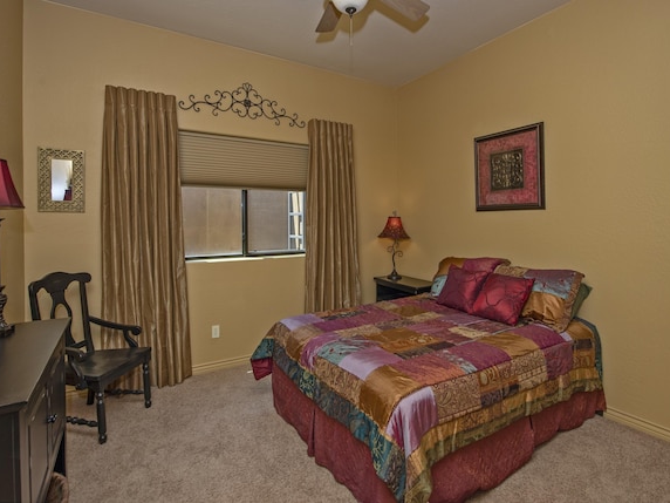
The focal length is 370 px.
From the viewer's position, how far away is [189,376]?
3383mm

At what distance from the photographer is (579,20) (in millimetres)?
2670

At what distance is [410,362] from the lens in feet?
6.19

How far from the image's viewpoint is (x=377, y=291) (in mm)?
4405

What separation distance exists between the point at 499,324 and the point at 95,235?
3.21 meters

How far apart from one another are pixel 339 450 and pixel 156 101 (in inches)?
119

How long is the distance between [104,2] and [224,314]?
2.71 meters

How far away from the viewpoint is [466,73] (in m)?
3.57

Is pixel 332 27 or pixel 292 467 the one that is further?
pixel 332 27

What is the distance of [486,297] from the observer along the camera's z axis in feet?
8.90

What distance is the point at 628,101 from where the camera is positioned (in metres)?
2.42

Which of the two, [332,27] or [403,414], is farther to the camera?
[332,27]

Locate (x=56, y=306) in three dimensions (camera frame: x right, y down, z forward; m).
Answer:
(-2.09, 0.41, 2.83)

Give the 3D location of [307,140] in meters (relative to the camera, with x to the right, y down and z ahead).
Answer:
(-0.29, -1.19, 3.95)

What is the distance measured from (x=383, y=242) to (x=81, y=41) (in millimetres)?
3394

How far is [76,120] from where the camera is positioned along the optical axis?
9.71 feet

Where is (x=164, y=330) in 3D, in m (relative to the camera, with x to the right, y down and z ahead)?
(-1.47, 0.68, 3.23)

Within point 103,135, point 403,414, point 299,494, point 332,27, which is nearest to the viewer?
point 403,414

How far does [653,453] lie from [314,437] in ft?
6.59

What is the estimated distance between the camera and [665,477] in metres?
1.92

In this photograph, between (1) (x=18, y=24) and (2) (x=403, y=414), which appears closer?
(2) (x=403, y=414)

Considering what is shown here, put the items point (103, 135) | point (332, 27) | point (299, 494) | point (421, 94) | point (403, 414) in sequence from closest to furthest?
point (403, 414)
point (299, 494)
point (332, 27)
point (103, 135)
point (421, 94)

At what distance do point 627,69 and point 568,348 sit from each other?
1.91 metres
